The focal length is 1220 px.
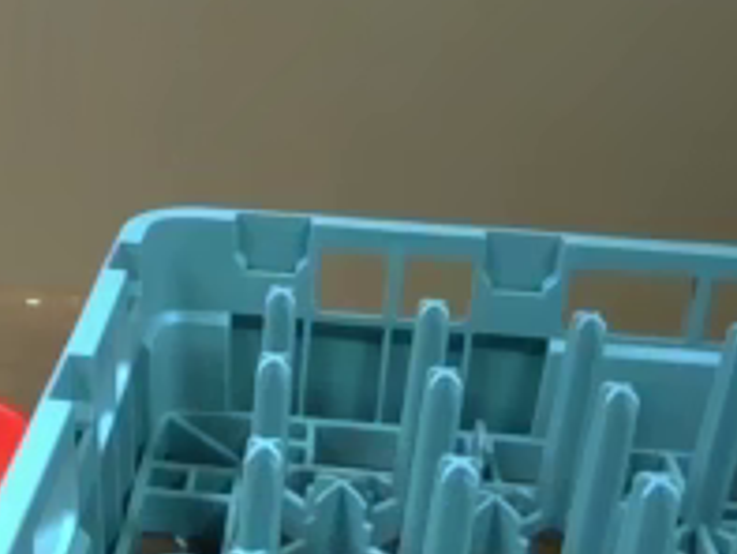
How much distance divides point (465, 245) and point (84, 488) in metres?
0.19

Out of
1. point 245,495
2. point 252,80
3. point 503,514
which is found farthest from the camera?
point 252,80

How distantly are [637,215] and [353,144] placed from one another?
139 mm

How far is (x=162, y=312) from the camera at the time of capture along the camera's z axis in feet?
1.52

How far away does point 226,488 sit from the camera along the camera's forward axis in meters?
0.45

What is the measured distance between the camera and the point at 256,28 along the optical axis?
1.890 ft

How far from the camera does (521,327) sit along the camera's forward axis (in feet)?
1.57

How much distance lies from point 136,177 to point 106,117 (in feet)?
0.11

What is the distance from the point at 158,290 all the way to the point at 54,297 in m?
0.19

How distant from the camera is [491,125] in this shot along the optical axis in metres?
0.59

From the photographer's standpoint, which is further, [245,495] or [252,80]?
[252,80]

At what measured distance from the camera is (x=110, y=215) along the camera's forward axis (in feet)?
2.00

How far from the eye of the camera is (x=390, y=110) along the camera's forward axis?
1.932 ft

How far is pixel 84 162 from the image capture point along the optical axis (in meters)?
0.60

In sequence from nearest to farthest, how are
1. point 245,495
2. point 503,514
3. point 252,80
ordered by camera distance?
point 245,495 < point 503,514 < point 252,80

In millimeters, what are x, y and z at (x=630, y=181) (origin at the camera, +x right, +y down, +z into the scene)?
(120, -44, 599)

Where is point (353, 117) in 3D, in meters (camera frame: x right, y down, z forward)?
(-0.010, -0.075, 0.590)

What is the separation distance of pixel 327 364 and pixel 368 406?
2.3 centimetres

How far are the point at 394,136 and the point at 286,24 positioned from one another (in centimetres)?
7.4

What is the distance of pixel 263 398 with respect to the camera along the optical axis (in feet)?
1.26

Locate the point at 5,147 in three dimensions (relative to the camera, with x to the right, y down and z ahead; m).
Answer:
(-0.184, -0.065, 0.598)

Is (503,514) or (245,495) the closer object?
(245,495)
